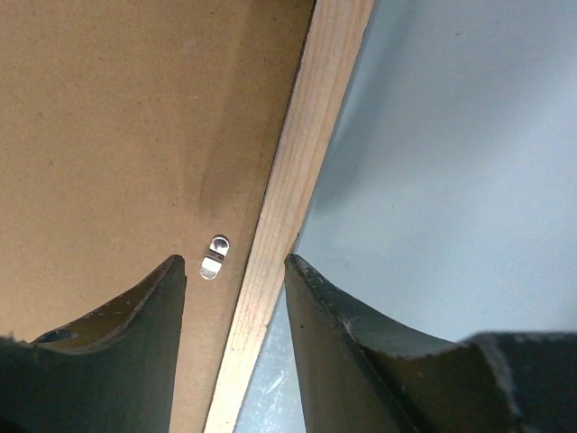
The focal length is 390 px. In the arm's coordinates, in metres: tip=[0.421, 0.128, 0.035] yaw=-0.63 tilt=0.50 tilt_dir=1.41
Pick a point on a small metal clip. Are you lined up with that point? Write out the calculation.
Small metal clip: pixel (215, 256)
Spot straight below the gripper: (241, 247)
Error right in the picture ≈ -0.011 m
Error up in the picture ≈ -0.005 m
Picture right, in the arm's axes = (cos(yaw), sin(yaw)) = (cos(-0.63), sin(-0.63)) = (0.808, -0.589)
Picture up, in the arm's axes = (-sin(yaw), cos(yaw)) = (0.589, 0.808)
Move = error right × picture right + error up × picture up = -0.011 × (0.808, -0.589) + (-0.005) × (0.589, 0.808) = (-0.012, 0.002) m
Goal = tip + move = (0.421, 0.128) + (-0.012, 0.002) = (0.409, 0.130) m
Length of the move = √((-0.012)² + 0.002²) = 0.012 m
Lined up (within 0.02 m)? 0.012 < 0.02, so yes
